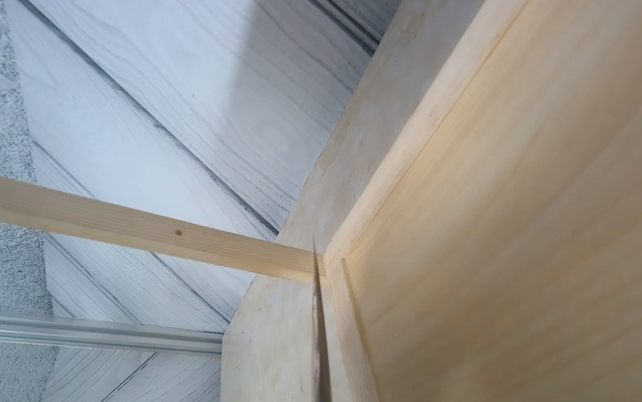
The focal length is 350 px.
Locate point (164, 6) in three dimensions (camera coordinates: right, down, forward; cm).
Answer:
(-11.8, -13.3, 29.0)

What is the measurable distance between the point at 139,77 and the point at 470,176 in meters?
0.295

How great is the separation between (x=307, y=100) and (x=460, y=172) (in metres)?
0.219

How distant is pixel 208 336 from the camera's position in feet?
1.916

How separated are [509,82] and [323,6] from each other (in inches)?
7.79

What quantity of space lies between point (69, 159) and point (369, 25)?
0.312 m

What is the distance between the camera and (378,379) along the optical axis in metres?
0.153

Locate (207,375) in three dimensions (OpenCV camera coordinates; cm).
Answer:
(-19.2, 27.7, 55.4)

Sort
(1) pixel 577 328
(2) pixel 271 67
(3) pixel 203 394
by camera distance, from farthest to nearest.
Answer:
1. (3) pixel 203 394
2. (2) pixel 271 67
3. (1) pixel 577 328

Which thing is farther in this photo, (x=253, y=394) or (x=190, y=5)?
(x=253, y=394)

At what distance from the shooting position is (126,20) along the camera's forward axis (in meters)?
0.295

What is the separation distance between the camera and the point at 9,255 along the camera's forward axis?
424 mm

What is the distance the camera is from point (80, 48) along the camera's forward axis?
30.4 centimetres

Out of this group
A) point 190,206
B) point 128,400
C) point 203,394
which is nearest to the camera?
point 190,206

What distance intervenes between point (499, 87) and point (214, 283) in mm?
457

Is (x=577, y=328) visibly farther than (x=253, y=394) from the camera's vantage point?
No

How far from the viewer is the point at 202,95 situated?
33.3 cm

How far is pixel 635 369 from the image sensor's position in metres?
0.075

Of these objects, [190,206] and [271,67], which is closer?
[271,67]

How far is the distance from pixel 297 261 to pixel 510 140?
5.43 inches

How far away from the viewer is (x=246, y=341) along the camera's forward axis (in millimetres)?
440

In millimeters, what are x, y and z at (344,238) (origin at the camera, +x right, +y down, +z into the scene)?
(15, 23, 212)

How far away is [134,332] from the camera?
546mm
